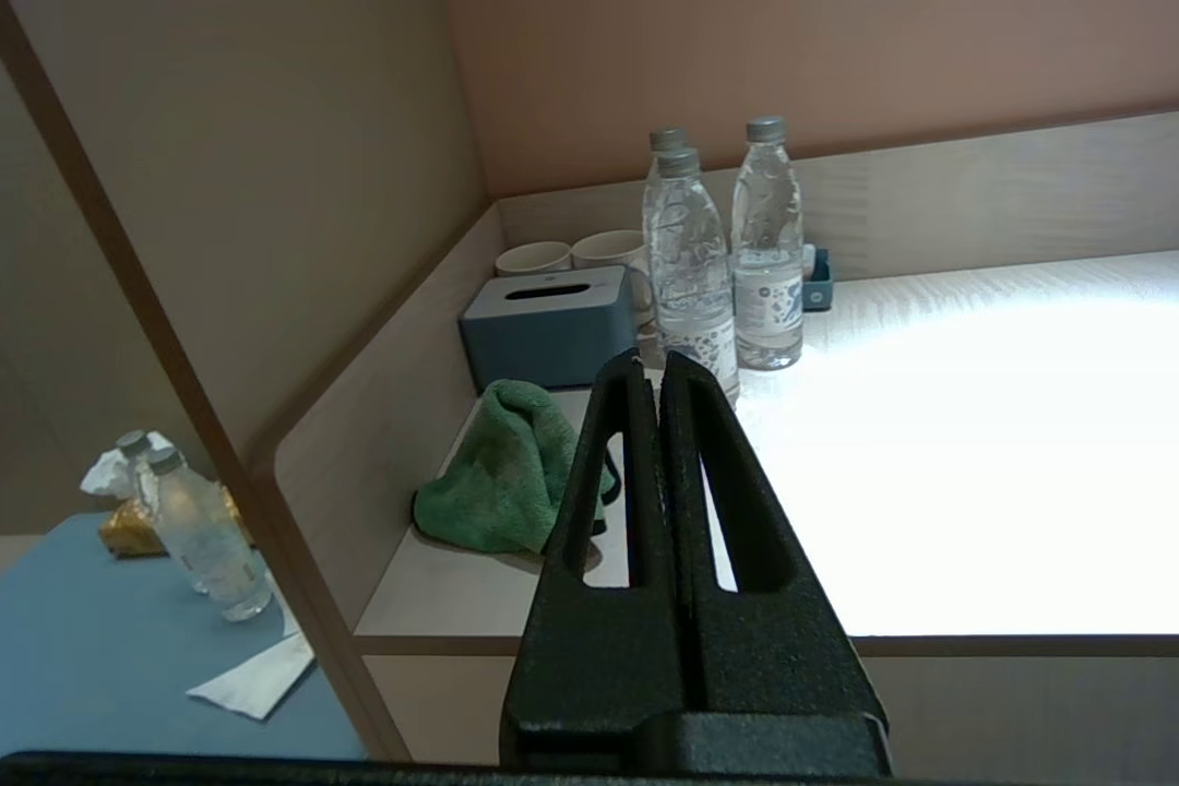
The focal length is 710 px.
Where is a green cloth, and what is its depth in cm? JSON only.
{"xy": [505, 471], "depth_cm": 53.8}
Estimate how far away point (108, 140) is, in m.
0.327
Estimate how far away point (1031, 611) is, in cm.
41.7
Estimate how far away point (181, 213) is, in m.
0.371
